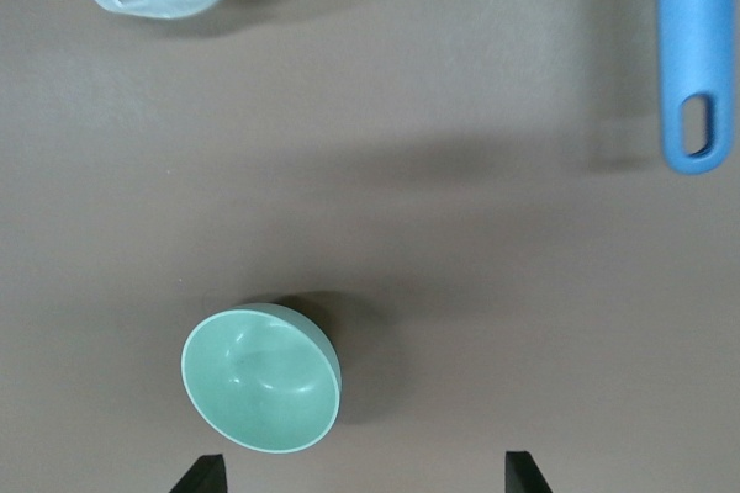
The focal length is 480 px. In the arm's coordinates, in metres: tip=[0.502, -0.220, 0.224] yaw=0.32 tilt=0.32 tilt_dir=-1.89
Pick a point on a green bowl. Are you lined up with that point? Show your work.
Green bowl: pixel (262, 378)
Where the gripper would land: (436, 260)
Offset right in the picture ≈ -0.156 m
Offset up in the picture ≈ -0.119 m
Picture right, in the arm's axes = (cos(yaw), sin(yaw)) = (cos(0.32), sin(0.32)) = (0.949, 0.315)
Picture up, in the arm's axes = (-sin(yaw), cos(yaw)) = (-0.315, 0.949)
Move = offset right · picture right + offset up · picture up = -0.156 · (0.949, 0.315) + (-0.119) · (-0.315, 0.949) = (-0.111, -0.162) m
Target = tip + move = (0.502, -0.220) + (-0.111, -0.162) = (0.391, -0.382) m
Distance to move = √((-0.111)² + (-0.162)²) = 0.196 m
Lined up (within 0.02 m)? 0.196 ≥ 0.02, so no
